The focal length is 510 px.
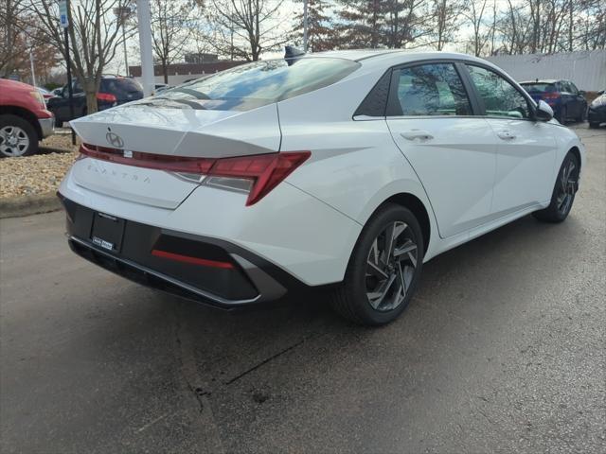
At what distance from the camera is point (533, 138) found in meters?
4.29

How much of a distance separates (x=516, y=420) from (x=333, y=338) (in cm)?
106

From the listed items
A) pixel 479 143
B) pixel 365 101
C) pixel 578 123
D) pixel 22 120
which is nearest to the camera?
pixel 365 101

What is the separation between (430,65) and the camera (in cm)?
340

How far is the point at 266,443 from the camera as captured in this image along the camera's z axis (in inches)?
83.0

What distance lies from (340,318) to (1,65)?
54.0ft

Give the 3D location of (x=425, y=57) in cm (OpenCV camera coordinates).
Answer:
(81, -113, 337)

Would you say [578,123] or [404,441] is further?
[578,123]

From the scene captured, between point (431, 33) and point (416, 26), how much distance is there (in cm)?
107

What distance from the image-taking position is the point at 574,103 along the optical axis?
60.5ft

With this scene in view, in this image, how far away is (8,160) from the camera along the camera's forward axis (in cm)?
727

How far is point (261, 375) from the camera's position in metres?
2.57

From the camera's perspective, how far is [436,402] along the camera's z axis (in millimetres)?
2365

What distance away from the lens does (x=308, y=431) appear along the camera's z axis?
2.17 metres

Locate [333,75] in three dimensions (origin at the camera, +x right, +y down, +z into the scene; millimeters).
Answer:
(173, -854, 2854)

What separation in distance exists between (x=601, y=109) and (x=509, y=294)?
52.6 ft

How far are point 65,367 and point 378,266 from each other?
1.77m

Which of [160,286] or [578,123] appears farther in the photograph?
[578,123]

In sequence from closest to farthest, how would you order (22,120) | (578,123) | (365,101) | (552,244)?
1. (365,101)
2. (552,244)
3. (22,120)
4. (578,123)

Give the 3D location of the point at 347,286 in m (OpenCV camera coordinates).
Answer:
(0.23, 0.31, 2.69)

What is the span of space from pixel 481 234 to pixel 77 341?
286 cm

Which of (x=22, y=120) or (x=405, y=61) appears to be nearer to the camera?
(x=405, y=61)

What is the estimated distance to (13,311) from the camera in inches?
131
